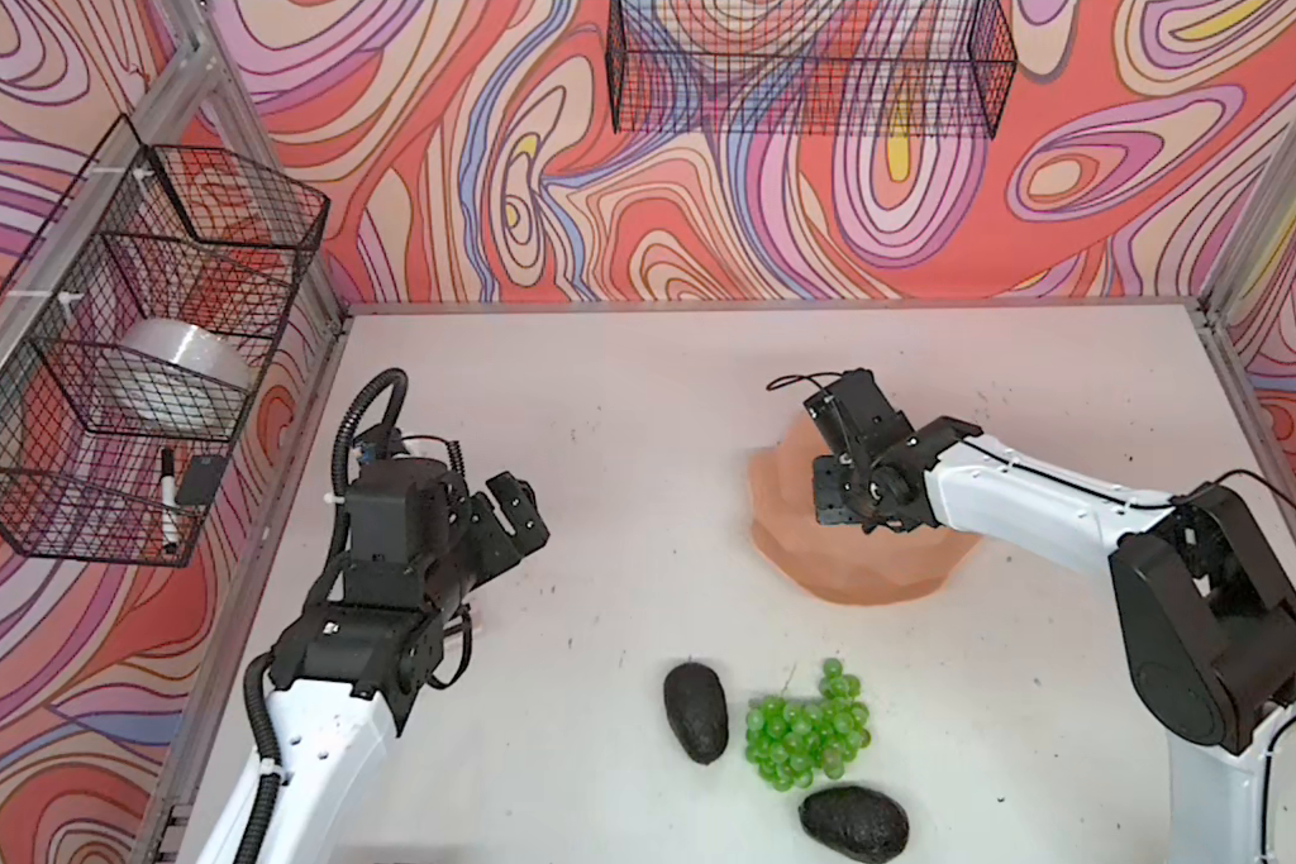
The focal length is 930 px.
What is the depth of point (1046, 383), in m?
1.161
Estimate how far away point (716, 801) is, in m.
0.839
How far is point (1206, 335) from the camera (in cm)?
124.5
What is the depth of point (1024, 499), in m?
0.622
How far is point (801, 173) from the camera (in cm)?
113.7
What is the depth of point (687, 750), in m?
0.835
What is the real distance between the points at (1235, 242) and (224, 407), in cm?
120.6
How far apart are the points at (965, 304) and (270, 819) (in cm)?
104.6
